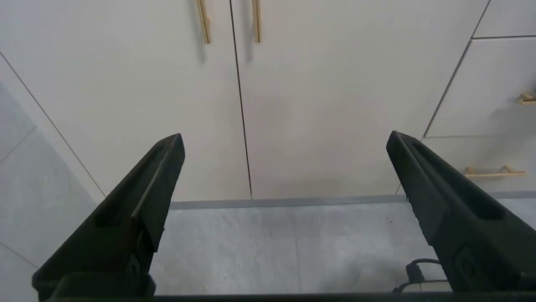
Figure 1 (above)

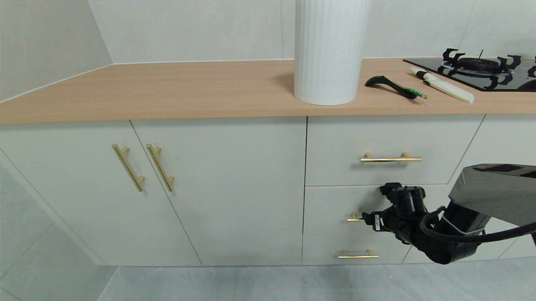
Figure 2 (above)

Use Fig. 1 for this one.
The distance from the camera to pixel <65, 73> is 0.461 m.
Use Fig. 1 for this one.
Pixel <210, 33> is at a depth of 0.419 m.
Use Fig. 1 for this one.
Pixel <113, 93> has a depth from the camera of 0.489 m.
